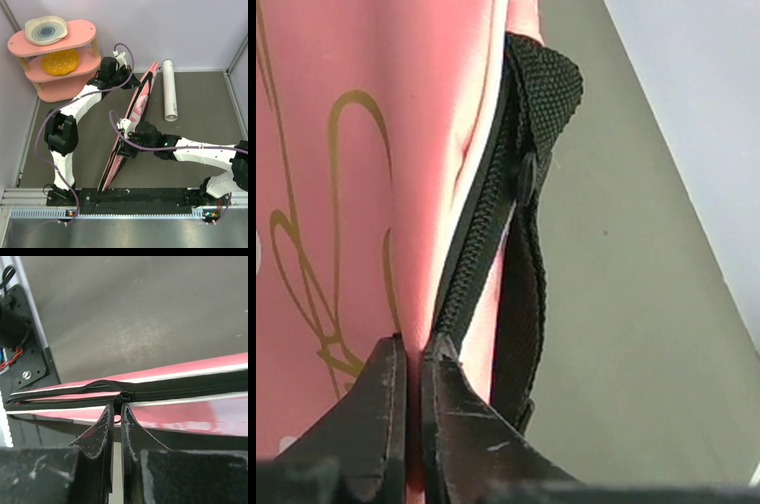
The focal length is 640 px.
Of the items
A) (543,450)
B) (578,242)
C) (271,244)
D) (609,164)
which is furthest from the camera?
(609,164)

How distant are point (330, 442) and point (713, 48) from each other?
656 millimetres

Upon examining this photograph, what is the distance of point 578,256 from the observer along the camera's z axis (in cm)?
53.6

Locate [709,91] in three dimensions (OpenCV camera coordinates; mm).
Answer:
(200, -162, 682)

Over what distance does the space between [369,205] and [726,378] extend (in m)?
0.605

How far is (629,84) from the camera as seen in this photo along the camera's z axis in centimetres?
63.9

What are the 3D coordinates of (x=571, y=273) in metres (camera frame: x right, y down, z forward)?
(0.049, 0.018, 0.525)

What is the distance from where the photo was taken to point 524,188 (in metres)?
0.144

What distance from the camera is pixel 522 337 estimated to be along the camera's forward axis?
165mm

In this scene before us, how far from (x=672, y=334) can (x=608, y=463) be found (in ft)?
0.500

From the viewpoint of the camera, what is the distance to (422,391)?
112 mm

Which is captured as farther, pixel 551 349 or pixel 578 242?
pixel 578 242

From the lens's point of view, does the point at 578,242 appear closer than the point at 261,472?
No

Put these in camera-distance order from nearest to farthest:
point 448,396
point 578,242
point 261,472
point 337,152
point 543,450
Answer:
point 261,472 < point 448,396 < point 337,152 < point 543,450 < point 578,242

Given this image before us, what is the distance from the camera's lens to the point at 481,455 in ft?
0.264

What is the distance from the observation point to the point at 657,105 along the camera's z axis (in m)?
0.712

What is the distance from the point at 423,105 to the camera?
13.3 cm

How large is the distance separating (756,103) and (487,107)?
0.596 meters

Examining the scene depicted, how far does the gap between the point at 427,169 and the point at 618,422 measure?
1.472 ft

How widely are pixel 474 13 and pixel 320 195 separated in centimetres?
6.0

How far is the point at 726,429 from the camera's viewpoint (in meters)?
0.663

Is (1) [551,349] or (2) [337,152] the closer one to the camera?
(2) [337,152]

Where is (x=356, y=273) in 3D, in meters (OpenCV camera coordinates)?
(-0.037, 0.005, 0.154)
